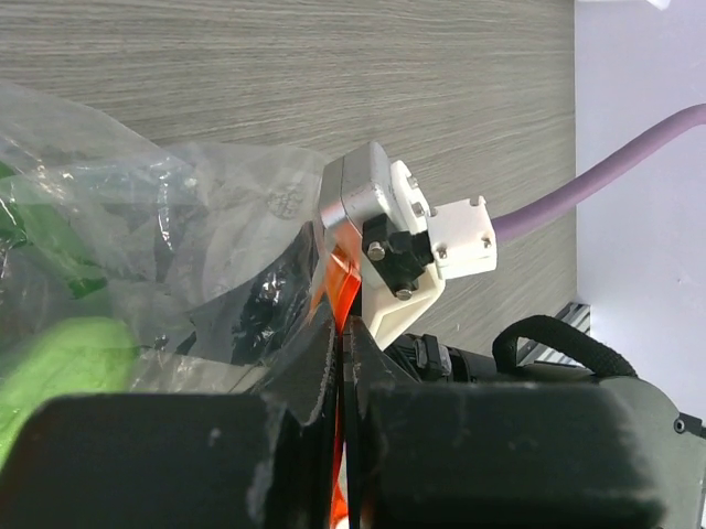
Give me the depth of the spot at pixel (589, 213). Use centimetres. Roughly is fine. Answer: It's about 71 cm away.
Estimate how far from the lens the spot at pixel (403, 265) is. Use centimetres. Roughly is fine. Answer: About 14 cm.
From the camera's point of view, which is nearer: the spot at pixel (491, 54) or the spot at pixel (295, 354)? Answer: The spot at pixel (295, 354) is the nearer one.
